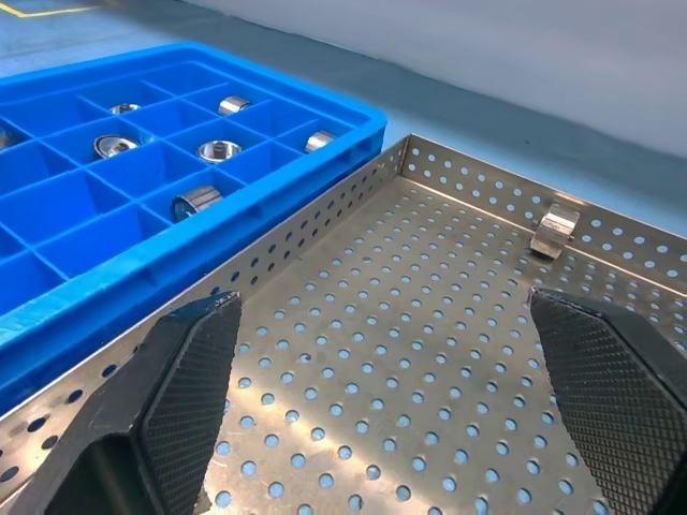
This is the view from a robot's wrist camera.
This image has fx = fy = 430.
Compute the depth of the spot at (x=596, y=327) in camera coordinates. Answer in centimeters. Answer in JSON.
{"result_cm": 7.7}
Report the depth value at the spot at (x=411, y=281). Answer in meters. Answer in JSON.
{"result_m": 0.289}
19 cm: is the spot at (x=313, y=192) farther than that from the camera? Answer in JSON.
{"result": true}
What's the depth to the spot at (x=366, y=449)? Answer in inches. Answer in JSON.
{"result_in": 7.9}
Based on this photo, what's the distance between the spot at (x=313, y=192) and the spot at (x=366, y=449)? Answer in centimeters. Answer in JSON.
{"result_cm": 16.8}
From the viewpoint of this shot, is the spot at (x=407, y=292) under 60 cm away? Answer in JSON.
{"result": true}
